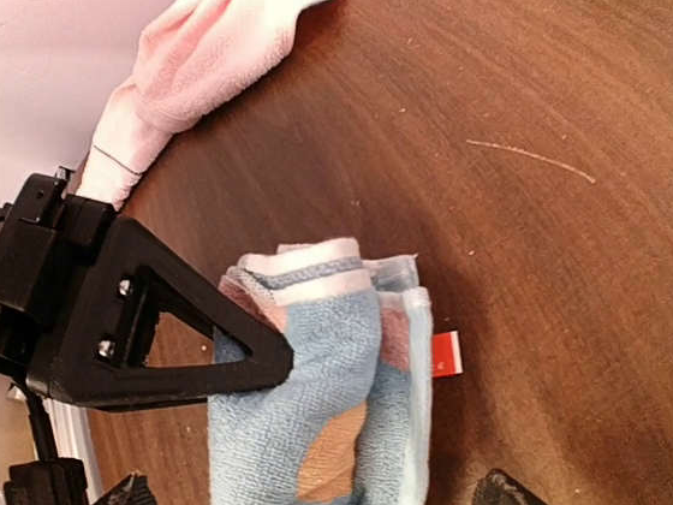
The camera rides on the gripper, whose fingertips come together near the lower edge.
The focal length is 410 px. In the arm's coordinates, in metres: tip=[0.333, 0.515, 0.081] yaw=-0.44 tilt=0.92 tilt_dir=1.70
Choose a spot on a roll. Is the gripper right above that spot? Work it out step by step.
Roll: pixel (316, 453)
Where the gripper would land: (385, 477)
Offset right in the picture: about -0.014 m
Offset up in the picture: about 0.010 m
Picture right, in the arm's axes = (cos(yaw), sin(yaw)) = (cos(-0.44), sin(-0.44)) = (0.905, -0.426)
Picture up, in the arm's axes = (-sin(yaw), cos(yaw)) = (0.426, 0.905)
Move = offset right * picture right + offset up * picture up = -0.014 * (0.905, -0.426) + 0.010 * (0.426, 0.905) = (-0.008, 0.015) m
New position = tip + move = (0.333, 0.515) + (-0.008, 0.015) = (0.325, 0.530) m
Distance to move = sqrt((-0.008)^2 + 0.015^2) = 0.017 m
Lined up (within 0.02 m)? 0.017 < 0.02, so yes
